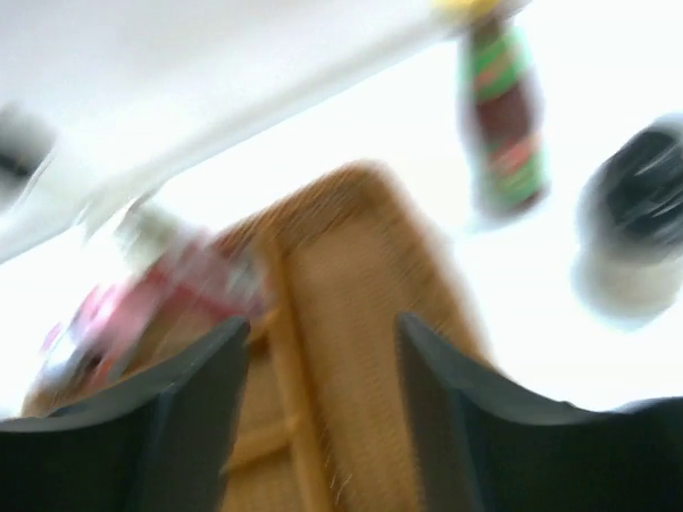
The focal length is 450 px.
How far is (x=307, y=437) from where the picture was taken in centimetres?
28.8

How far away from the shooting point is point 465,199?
0.384m

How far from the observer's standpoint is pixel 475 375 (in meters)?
0.090

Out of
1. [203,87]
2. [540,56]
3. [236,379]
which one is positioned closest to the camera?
[236,379]

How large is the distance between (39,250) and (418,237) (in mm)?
592

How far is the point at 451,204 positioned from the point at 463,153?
0.054 metres

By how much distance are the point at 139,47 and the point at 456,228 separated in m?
0.379

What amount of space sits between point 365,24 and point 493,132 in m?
0.269

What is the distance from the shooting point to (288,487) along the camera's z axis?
325 mm

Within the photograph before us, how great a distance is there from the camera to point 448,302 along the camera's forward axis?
28.7 cm

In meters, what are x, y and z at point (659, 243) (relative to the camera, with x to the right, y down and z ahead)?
(0.159, -0.006, 0.223)

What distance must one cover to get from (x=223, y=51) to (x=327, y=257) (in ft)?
0.878

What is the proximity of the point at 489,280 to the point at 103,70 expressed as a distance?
45.6 cm

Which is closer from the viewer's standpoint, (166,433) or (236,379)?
(166,433)

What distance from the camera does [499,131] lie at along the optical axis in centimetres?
29.1

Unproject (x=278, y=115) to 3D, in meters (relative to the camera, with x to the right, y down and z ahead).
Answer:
(-0.077, -0.173, 0.551)

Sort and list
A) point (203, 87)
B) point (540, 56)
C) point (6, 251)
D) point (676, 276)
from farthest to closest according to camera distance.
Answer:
point (6, 251), point (203, 87), point (540, 56), point (676, 276)

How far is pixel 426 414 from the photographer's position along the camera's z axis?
0.102 m

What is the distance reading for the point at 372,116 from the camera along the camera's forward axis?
0.477 meters

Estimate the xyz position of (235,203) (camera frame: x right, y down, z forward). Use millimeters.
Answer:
(-119, -59, 504)

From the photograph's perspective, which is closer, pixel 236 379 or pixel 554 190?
pixel 236 379

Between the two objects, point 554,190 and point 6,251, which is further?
point 6,251

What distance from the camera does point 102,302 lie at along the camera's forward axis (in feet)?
1.114
